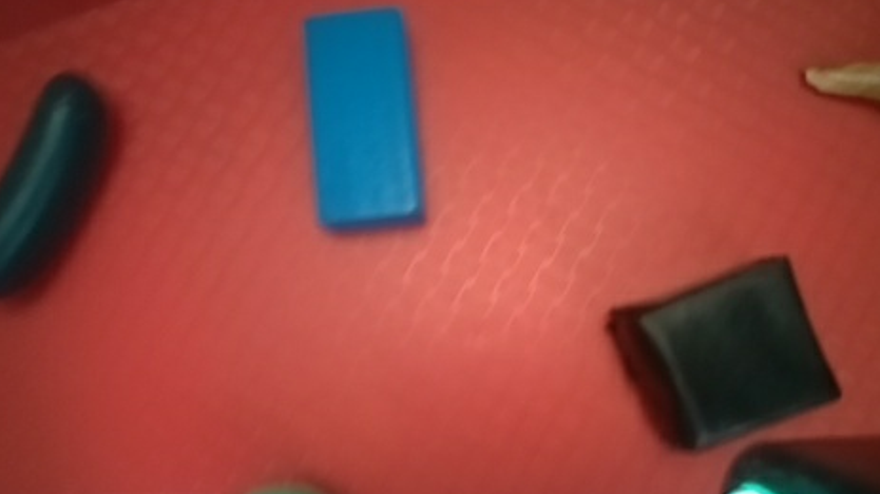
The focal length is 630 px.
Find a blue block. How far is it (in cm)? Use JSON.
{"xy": [358, 57], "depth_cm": 17.0}
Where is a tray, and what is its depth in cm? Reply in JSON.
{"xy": [620, 14], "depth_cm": 18.6}
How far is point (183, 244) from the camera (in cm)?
18.5
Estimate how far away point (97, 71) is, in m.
0.186
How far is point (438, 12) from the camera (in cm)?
18.6
